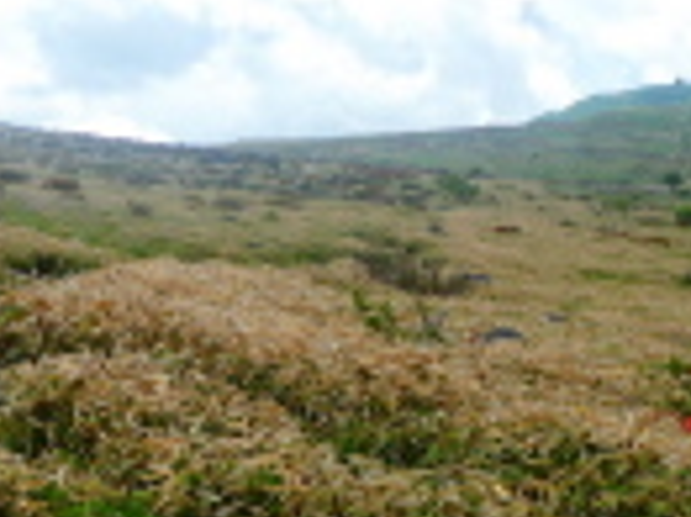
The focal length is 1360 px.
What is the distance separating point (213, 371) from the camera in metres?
14.9

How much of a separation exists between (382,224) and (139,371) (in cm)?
5328

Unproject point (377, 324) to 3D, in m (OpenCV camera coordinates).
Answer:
(0.37, 1.04, 21.97)

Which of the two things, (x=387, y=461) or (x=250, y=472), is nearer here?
(x=250, y=472)

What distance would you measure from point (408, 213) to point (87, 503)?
68.3 metres

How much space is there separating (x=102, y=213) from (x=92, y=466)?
163 feet

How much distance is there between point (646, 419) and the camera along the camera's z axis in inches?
563

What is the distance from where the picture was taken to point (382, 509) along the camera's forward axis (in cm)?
982

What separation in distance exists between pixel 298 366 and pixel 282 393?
0.56 metres

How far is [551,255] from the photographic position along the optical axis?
55.4m

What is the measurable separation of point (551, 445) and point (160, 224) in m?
44.3

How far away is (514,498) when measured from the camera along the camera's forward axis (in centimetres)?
1081

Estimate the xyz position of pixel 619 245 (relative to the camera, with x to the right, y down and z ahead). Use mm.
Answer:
(11401, -525, 63730)

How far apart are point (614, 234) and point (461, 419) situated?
5864cm

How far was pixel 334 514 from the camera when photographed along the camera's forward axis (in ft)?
32.1

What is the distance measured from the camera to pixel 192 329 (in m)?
16.4

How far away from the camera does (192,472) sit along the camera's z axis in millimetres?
9934

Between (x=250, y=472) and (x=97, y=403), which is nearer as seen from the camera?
(x=250, y=472)

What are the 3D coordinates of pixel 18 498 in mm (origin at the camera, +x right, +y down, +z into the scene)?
(-2263, 1664, 9144)

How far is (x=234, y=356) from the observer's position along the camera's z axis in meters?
15.1
